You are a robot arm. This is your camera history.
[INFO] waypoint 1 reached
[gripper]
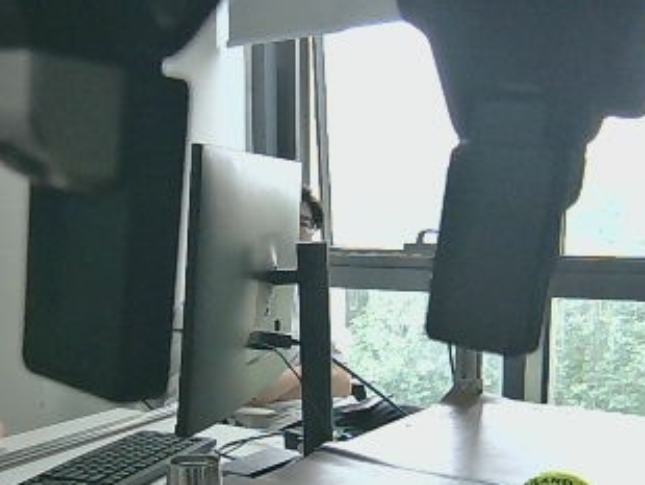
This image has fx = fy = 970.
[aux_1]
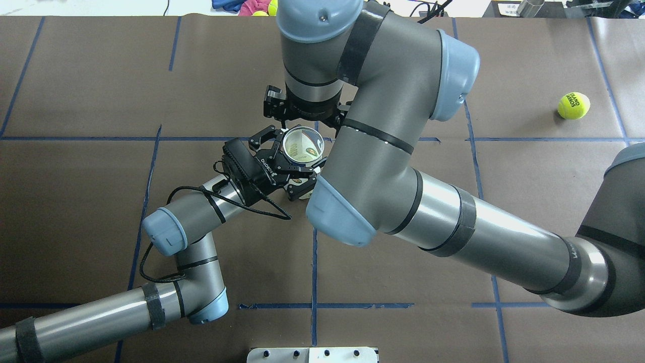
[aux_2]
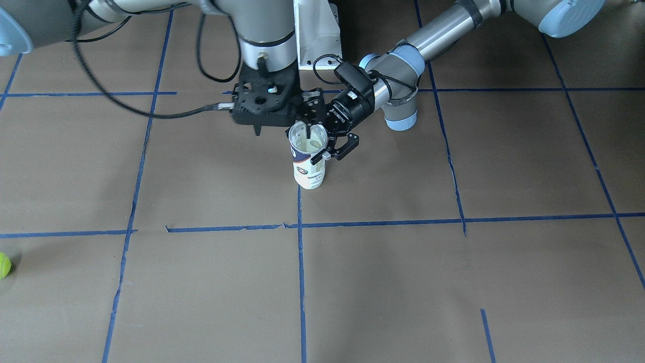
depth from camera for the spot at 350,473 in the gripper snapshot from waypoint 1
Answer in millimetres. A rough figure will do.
About 1014 mm.

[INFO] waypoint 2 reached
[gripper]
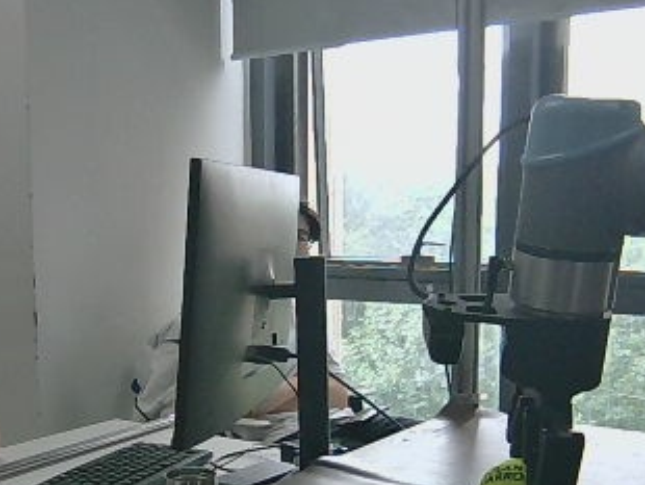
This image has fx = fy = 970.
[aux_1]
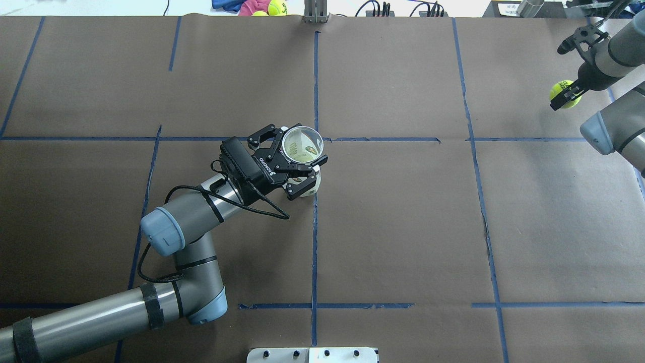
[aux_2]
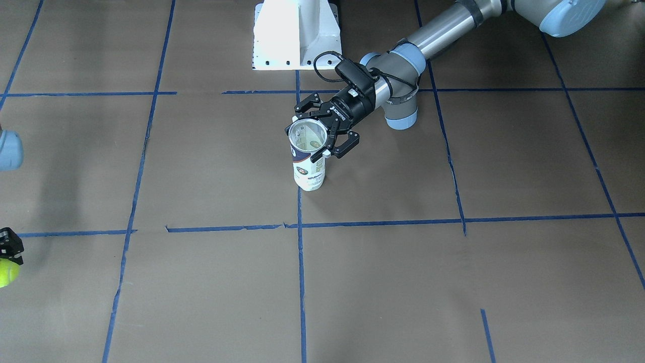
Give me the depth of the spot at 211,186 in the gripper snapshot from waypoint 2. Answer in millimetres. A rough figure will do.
About 1068 mm.

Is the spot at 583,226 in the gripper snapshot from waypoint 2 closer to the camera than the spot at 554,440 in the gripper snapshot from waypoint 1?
Yes.

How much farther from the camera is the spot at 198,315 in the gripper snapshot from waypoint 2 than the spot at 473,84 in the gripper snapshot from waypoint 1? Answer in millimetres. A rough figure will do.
811 mm.

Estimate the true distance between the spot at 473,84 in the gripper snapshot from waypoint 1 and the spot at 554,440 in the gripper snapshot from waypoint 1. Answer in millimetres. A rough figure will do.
About 995 mm.

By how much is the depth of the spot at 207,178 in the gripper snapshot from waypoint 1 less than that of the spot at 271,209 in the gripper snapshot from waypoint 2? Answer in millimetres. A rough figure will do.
244 mm.

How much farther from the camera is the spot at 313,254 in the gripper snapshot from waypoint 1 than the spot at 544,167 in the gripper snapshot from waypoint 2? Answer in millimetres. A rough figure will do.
585 mm.

